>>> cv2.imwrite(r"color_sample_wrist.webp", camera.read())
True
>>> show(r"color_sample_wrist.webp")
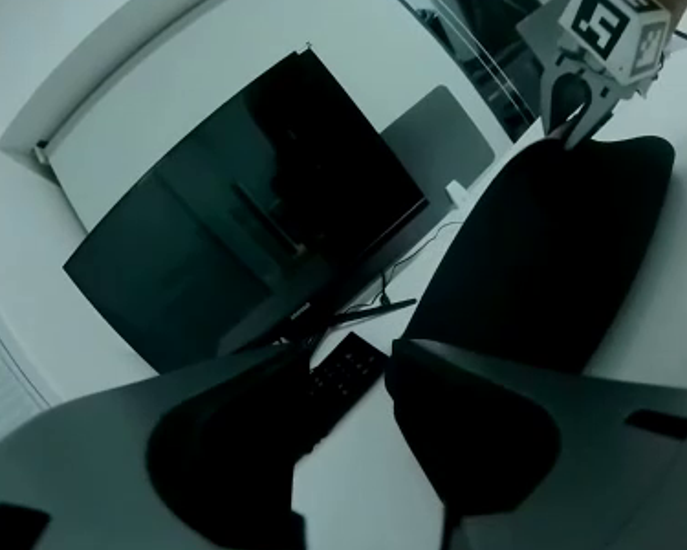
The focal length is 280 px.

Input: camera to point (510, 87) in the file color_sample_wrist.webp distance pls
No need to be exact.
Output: ~0.86 metres
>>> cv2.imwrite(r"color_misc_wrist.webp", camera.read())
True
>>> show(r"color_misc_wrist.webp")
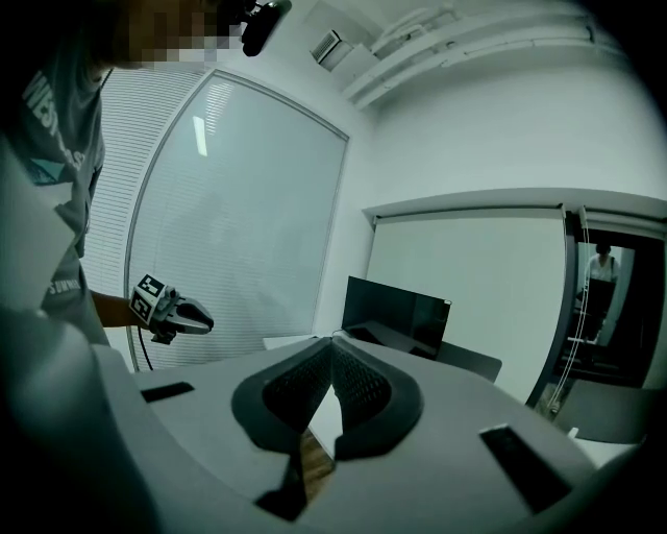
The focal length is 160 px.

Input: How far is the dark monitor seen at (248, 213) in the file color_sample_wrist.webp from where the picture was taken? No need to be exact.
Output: ~0.44 metres
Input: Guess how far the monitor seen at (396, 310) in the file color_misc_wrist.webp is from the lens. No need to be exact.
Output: ~0.72 metres
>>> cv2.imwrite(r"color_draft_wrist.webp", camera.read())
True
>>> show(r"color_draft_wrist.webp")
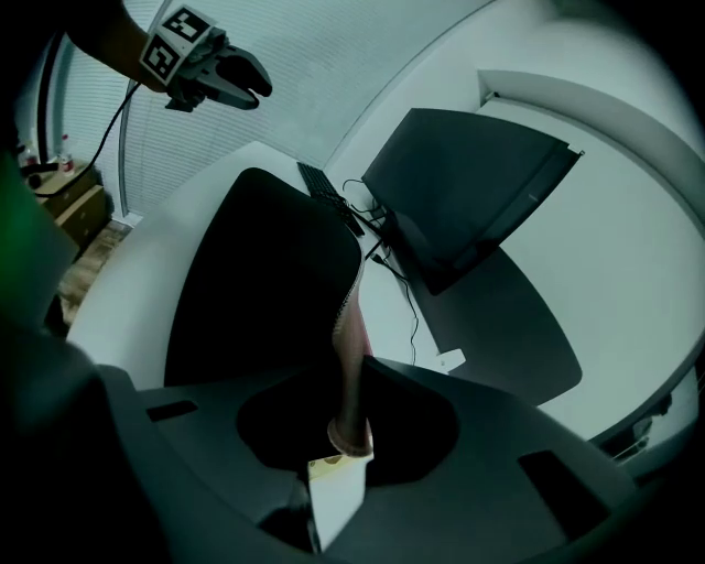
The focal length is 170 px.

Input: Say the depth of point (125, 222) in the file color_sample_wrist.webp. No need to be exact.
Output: ~0.41 metres
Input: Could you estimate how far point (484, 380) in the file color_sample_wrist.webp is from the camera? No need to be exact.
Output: ~0.06 metres
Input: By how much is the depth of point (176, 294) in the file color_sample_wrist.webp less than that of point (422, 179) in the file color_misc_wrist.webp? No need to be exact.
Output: 0.42 metres
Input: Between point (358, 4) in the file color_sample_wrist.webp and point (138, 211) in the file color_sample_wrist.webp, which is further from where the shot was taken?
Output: Point (358, 4) in the file color_sample_wrist.webp
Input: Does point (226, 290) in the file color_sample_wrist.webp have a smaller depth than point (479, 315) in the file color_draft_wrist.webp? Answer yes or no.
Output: No
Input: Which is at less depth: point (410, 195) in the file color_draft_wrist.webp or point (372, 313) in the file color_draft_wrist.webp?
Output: Point (372, 313) in the file color_draft_wrist.webp
